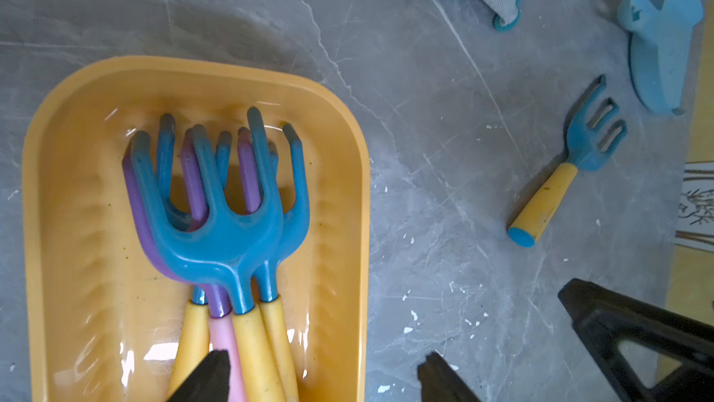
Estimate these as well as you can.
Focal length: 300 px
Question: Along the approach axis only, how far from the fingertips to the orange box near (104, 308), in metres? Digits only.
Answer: 0.076

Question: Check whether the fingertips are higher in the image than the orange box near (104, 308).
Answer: no

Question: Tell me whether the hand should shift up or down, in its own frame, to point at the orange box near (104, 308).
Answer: down

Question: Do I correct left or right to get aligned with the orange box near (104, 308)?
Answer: left

